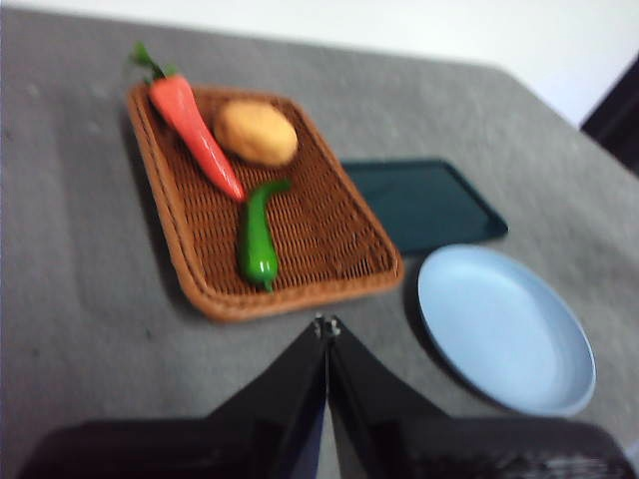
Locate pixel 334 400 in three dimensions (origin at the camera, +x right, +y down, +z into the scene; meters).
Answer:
(0.002, 0.039, 0.109)

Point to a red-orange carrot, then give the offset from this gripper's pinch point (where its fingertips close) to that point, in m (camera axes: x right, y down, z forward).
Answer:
(195, 135), offset (-0.127, -0.128, 0.303)

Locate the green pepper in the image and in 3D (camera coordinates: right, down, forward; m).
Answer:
(257, 237), at (-0.061, -0.003, 0.396)

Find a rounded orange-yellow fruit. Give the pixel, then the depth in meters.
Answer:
(257,133), 0.464 meters

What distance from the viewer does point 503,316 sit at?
1.633 ft

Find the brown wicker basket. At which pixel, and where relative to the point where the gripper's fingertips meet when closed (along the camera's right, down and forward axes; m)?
(181, 240), offset (-0.108, -0.026, 0.205)

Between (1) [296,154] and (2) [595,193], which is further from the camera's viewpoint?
(2) [595,193]

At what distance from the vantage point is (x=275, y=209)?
0.470 metres

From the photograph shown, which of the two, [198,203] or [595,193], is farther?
[595,193]

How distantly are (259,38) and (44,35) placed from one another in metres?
0.319

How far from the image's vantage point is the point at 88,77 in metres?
0.522

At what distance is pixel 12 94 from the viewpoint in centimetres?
46.1

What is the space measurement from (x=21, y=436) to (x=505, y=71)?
1.161 meters

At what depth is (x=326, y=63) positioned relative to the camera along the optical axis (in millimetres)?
778

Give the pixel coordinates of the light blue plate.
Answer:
[499, 323]

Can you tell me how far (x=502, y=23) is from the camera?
989 millimetres

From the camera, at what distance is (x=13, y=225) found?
36.4 centimetres

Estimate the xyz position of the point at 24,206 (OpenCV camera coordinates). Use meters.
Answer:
(-0.252, -0.028, 0.379)

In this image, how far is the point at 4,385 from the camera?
28.7 centimetres

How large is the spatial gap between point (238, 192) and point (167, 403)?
0.688ft

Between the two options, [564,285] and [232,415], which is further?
[564,285]

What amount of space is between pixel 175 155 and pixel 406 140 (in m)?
0.365

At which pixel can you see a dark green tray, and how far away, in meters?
(419,200), 0.589 meters
